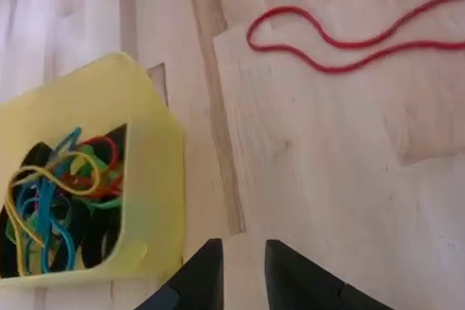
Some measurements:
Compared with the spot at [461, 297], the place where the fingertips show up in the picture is higher.
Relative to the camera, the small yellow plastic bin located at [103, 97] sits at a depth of 228 mm.
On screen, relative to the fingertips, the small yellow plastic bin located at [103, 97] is higher.
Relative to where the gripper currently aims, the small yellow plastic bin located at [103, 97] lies 84 mm left and 38 mm up.
